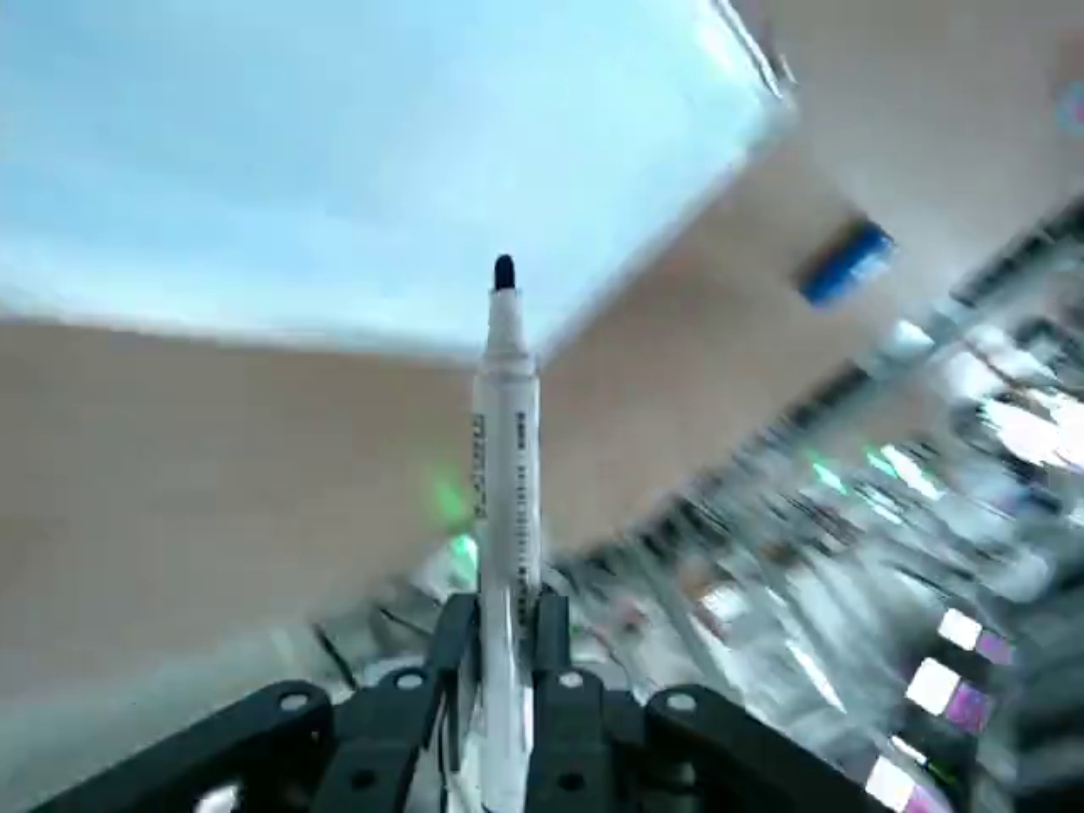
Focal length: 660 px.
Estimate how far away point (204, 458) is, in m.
0.47
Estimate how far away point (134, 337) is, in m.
0.34
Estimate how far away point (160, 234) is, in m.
0.29
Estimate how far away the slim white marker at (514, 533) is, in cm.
14.7
